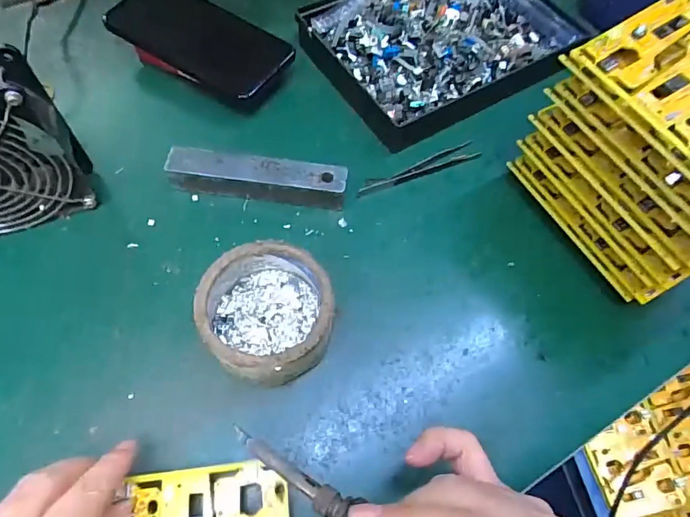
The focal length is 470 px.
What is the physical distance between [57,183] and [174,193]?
8.1 centimetres

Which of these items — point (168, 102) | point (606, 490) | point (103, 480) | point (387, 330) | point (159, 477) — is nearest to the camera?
point (103, 480)

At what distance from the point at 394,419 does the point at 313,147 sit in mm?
232

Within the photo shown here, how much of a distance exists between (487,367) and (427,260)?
9.0 cm

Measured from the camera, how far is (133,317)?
1.092ft

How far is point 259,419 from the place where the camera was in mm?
305

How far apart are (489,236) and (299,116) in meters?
0.199

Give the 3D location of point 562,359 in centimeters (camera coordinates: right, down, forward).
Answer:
(15.3, 7.1, 33.3)

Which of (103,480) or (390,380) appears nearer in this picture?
(103,480)

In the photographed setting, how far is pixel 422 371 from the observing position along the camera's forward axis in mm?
325

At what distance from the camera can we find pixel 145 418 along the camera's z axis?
0.993ft

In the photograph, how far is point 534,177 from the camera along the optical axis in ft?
1.225

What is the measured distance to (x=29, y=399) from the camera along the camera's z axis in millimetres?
304

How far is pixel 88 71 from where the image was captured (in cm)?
44.4

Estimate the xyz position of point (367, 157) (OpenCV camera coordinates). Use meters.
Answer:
(0.019, -0.086, 0.401)

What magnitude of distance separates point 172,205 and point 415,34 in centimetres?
26.6

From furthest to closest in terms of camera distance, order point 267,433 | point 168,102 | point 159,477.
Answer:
1. point 168,102
2. point 267,433
3. point 159,477

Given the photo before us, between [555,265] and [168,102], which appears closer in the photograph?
[555,265]

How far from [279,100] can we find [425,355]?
0.266m

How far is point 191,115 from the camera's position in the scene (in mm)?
425

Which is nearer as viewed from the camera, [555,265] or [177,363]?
[177,363]

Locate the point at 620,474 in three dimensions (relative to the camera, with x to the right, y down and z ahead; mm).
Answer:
(298, 234, 510)

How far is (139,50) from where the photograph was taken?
1.450 ft
